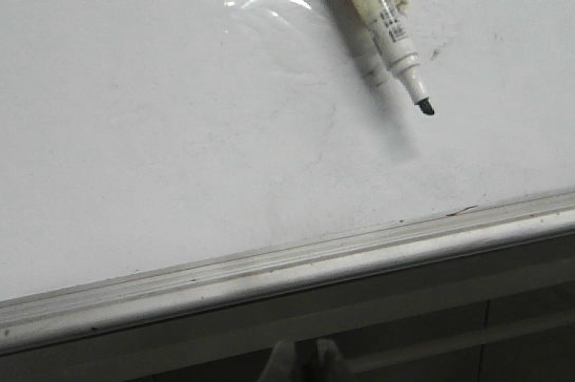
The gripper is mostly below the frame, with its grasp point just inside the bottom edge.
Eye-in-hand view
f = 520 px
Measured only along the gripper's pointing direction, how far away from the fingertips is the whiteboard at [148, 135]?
13.0 centimetres.
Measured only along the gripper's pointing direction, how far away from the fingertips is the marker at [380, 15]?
14.3 centimetres.
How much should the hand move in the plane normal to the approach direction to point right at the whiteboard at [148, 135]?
6.5 centimetres left and 3.1 centimetres up.
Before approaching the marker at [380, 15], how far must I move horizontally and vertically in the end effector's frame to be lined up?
3.5 centimetres right and 8.0 centimetres up.
